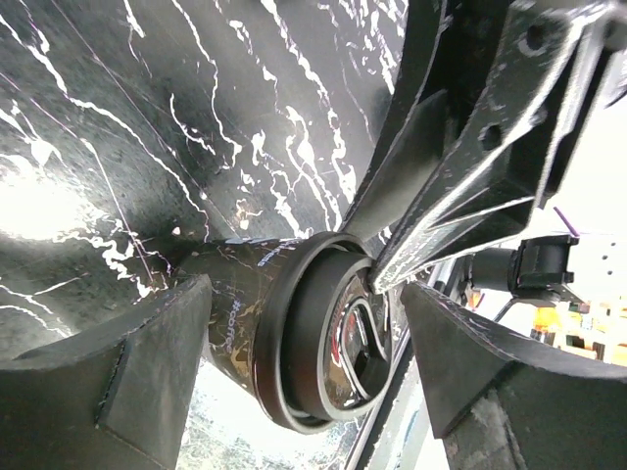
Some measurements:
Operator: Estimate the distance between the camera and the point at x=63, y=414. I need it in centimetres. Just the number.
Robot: 6.0
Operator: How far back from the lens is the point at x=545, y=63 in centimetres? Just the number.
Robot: 11.7
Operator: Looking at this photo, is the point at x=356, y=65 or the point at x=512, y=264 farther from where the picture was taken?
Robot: point at x=512, y=264
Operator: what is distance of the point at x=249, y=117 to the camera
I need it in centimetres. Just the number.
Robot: 25.0
